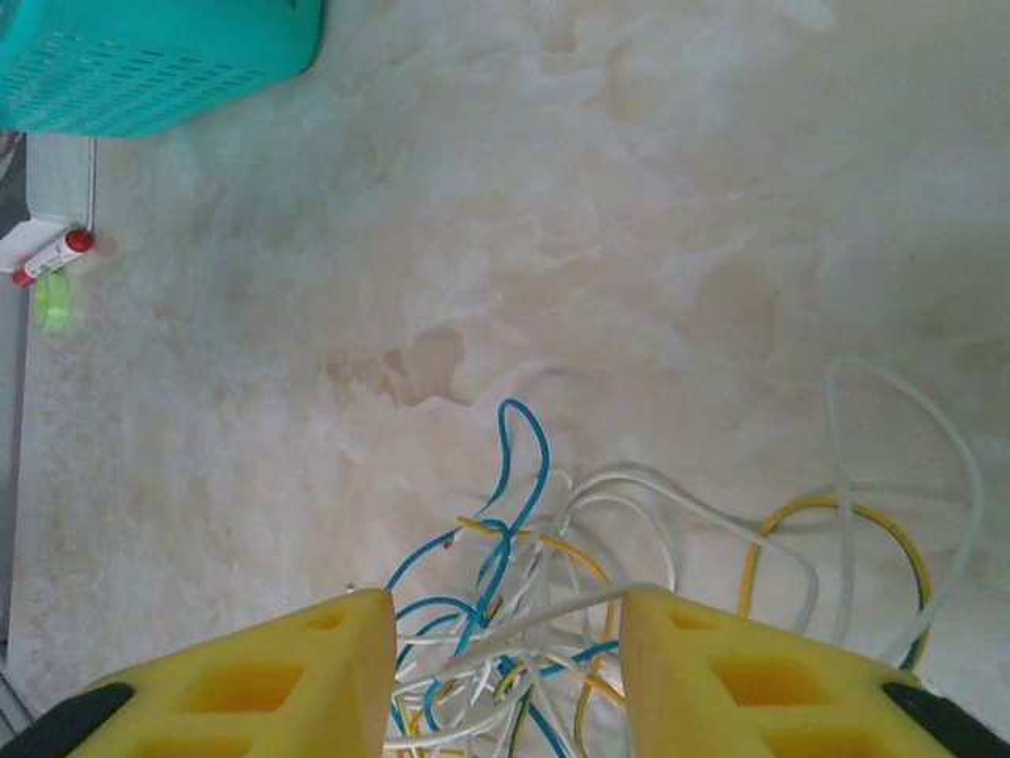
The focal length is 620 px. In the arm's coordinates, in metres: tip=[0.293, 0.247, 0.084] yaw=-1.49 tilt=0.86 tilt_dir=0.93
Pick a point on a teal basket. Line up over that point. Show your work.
Teal basket: pixel (89, 67)
Spot straight below the gripper: (707, 550)
Gap right in the picture ≈ -0.198 m
Gap up in the picture ≈ 0.162 m
Picture right, in the arm's axes = (cos(yaw), sin(yaw)) = (cos(-1.49), sin(-1.49)) = (0.081, -0.997)
Picture up, in the arm's axes = (-sin(yaw), cos(yaw)) = (0.997, 0.081)
Move = gap right × picture right + gap up × picture up = -0.198 × (0.081, -0.997) + 0.162 × (0.997, 0.081) = (0.145, 0.211) m
Goal = tip + move = (0.293, 0.247) + (0.145, 0.211) = (0.438, 0.458) m
Length of the move = √(0.145² + 0.211²) = 0.256 m
Lined up to begin with (within 0.02 m)? 0.256 ≥ 0.02, so no
